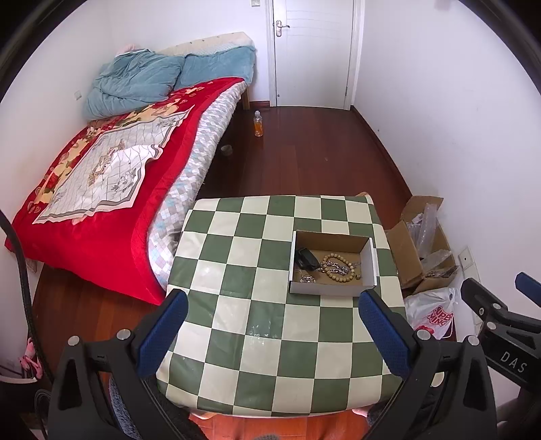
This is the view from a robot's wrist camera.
which nearer point x=226, y=266 vs point x=443, y=200: Point x=226, y=266.
point x=359, y=112 observed depth: 182cm.
spatial distance point x=359, y=112 to point x=386, y=164: 84cm.
farther item, point x=386, y=164 vs point x=425, y=156: Point x=386, y=164.
